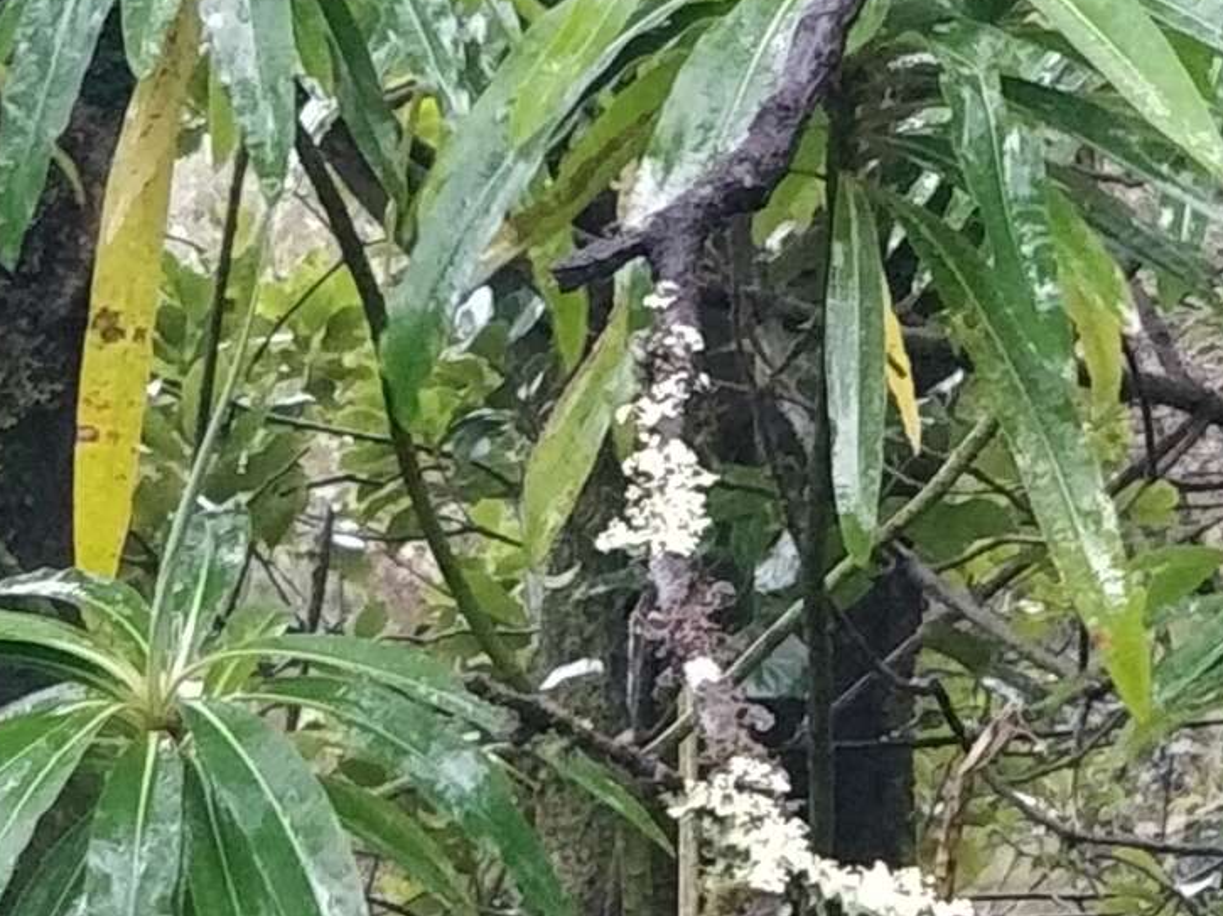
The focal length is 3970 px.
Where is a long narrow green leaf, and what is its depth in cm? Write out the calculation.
Pixel: (1046, 458)
Edges: (932, 216), (1146, 717)
Size in the image = √((1146 − 932)² + (717 − 216)²) = 545 px
True size ≈ 14.6 cm
Distance from the camera = focal length × true size / size in the image = 3970 × 14.6 / 545 = 106.4 cm
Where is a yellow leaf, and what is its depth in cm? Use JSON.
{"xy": [130, 302], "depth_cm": 119.8}
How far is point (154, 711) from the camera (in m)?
1.147
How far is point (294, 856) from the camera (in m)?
1.085
